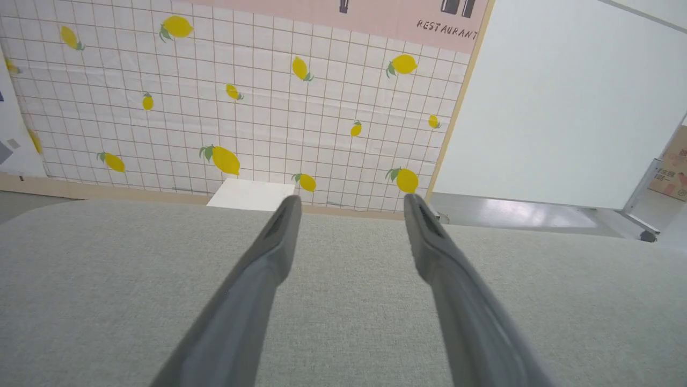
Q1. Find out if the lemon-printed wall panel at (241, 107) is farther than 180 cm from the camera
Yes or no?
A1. No.

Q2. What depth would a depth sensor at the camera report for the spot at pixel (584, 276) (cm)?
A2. 31.9 cm.

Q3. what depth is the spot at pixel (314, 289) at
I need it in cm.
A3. 24.2 cm.

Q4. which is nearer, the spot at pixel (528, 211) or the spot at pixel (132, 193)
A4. The spot at pixel (132, 193).

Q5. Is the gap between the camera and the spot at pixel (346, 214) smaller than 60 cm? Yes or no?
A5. No.

